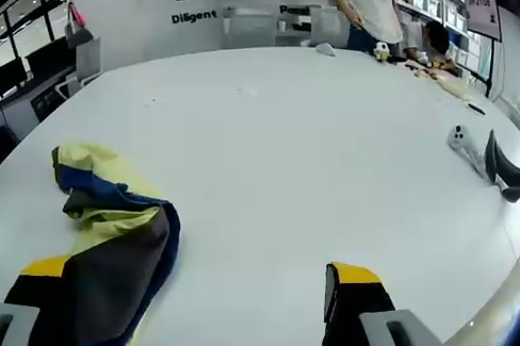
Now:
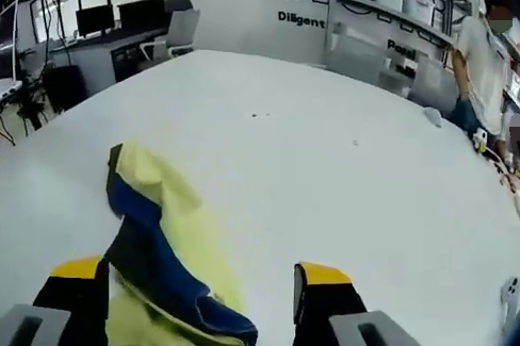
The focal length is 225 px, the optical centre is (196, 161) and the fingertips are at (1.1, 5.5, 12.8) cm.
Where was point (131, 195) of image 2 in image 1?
[72, 172]
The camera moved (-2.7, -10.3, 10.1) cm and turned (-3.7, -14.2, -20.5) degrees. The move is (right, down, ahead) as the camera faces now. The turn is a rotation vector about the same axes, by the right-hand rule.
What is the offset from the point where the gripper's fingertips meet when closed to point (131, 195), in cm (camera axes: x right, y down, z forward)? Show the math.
Match in image 1: (72, 172)
Lens distortion: too large to triangulate
Depth by eye ≈ 26.9 cm
Right of the camera ≈ -8.1 cm
Down from the camera ≈ 4.2 cm
From the fingertips = (right, down, depth) - fingertips = (-8.1, 4.2, 26.9) - (1.1, 5.5, 12.8) = (-9.2, -1.3, 14.1) cm
If I closed now, would that point be between the fingertips? no
